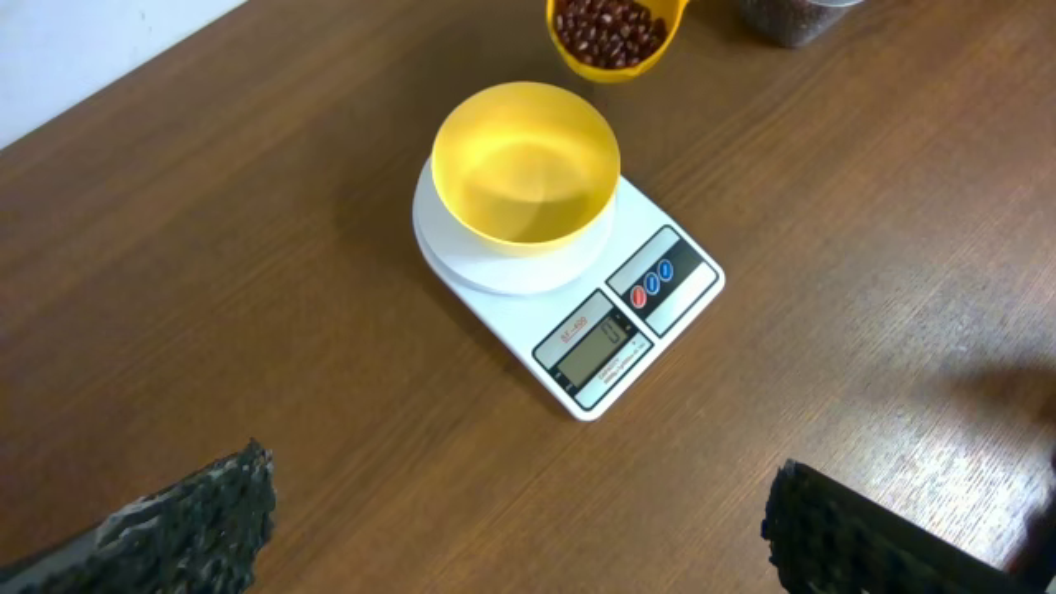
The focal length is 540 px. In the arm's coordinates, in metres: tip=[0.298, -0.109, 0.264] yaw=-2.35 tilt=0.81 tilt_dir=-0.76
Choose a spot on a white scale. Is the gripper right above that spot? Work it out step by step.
White scale: pixel (584, 306)
Going straight down, the gripper lands at: (531, 494)
Offset right in the picture ≈ 0.036 m
Offset up in the picture ≈ 0.124 m
Picture right, in the arm's axes = (cos(yaw), sin(yaw)) = (cos(-2.35), sin(-2.35)) = (-0.703, -0.711)
Picture up, in the arm's axes = (-sin(yaw), cos(yaw)) = (0.711, -0.703)
Move = offset right × picture right + offset up × picture up = 0.036 × (-0.703, -0.711) + 0.124 × (0.711, -0.703) = (0.063, -0.113) m
Goal = tip + move = (0.298, -0.109) + (0.063, -0.113) = (0.361, -0.222) m
Distance to move = √(0.063² + (-0.113)²) = 0.129 m
Lined up (within 0.02 m)? 0.129 ≥ 0.02, so no
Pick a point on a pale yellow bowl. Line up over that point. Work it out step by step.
Pale yellow bowl: pixel (525, 150)
Going straight down, the gripper lands at: (531, 494)
Offset right in the picture ≈ -0.006 m
Offset up in the picture ≈ 0.236 m
Picture right, in the arm's axes = (cos(yaw), sin(yaw)) = (cos(-2.35), sin(-2.35)) = (-0.703, -0.711)
Picture up, in the arm's axes = (-sin(yaw), cos(yaw)) = (0.711, -0.703)
Move = offset right × picture right + offset up × picture up = -0.006 × (-0.703, -0.711) + 0.236 × (0.711, -0.703) = (0.172, -0.162) m
Goal = tip + move = (0.298, -0.109) + (0.172, -0.162) = (0.470, -0.271) m
Distance to move = √(0.172² + (-0.162)²) = 0.236 m
Lined up to begin with (within 0.02 m)? 0.236 ≥ 0.02, so no
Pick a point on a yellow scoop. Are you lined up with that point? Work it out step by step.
Yellow scoop: pixel (617, 75)
Going straight down, the gripper lands at: (531, 494)
Offset right in the picture ≈ 0.058 m
Offset up in the picture ≈ 0.275 m
Picture right, in the arm's axes = (cos(yaw), sin(yaw)) = (cos(-2.35), sin(-2.35)) = (-0.703, -0.711)
Picture up, in the arm's axes = (-sin(yaw), cos(yaw)) = (0.711, -0.703)
Move = offset right × picture right + offset up × picture up = 0.058 × (-0.703, -0.711) + 0.275 × (0.711, -0.703) = (0.155, -0.235) m
Goal = tip + move = (0.298, -0.109) + (0.155, -0.235) = (0.453, -0.344) m
Distance to move = √(0.155² + (-0.235)²) = 0.282 m
Lined up (within 0.02 m)? 0.282 ≥ 0.02, so no
